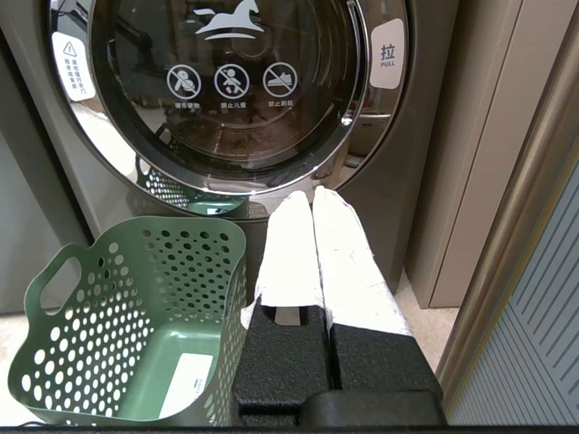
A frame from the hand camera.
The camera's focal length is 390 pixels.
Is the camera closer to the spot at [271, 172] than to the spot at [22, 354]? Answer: No.
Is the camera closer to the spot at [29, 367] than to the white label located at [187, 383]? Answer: Yes.
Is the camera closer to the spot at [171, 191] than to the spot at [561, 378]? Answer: No.
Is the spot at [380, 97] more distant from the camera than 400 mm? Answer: Yes.
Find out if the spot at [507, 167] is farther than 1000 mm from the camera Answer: No.
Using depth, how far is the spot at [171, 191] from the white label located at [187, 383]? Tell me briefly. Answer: Roughly 398 mm in a straight line.
